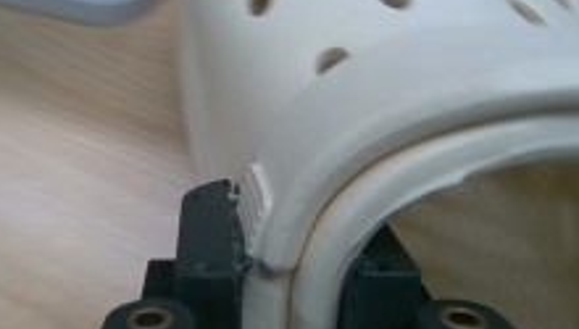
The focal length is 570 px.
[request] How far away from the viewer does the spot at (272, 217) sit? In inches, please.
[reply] 3.2
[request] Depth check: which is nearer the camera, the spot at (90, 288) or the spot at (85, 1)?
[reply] spot at (90, 288)
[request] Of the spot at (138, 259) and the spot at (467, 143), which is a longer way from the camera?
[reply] spot at (138, 259)
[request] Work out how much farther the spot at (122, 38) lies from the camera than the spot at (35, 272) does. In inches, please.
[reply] 1.6
